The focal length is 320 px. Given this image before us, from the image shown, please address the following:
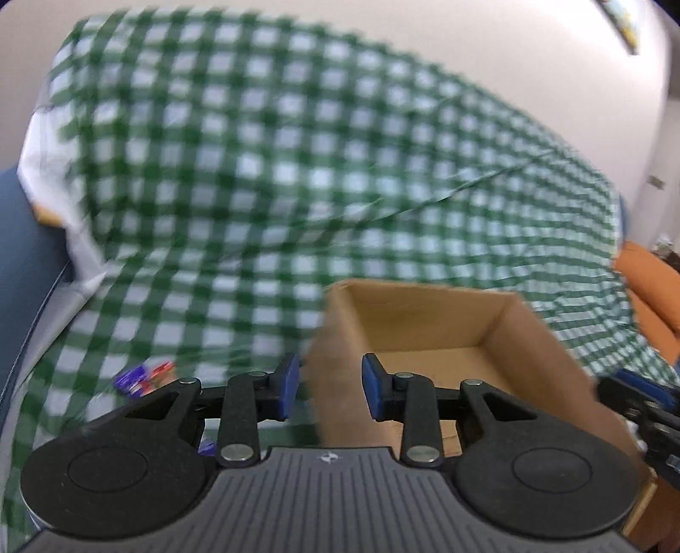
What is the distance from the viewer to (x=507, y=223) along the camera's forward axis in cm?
66.0

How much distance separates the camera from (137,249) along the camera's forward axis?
443 millimetres

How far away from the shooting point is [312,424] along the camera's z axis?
0.312 m

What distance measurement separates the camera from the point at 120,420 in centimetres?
6.1

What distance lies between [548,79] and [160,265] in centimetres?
114.8

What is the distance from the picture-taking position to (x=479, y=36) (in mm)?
556

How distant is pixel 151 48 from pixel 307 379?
0.543 m

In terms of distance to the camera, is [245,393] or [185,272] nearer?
[245,393]

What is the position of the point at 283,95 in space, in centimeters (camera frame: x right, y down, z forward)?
(-7.7, -30.2, 43.6)

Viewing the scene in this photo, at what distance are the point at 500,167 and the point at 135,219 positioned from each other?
73.4 cm

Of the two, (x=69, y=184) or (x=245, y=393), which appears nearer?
(x=245, y=393)

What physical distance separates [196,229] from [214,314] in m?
0.156

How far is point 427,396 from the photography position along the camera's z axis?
0.089 meters

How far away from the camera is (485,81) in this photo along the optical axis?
625 mm

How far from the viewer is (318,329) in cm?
32.4

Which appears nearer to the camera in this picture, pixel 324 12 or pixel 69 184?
pixel 69 184

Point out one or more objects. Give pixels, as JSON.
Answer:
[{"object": "orange cushion", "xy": [650, 293]}]

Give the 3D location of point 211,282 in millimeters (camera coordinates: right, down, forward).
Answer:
(-178, -3, 446)
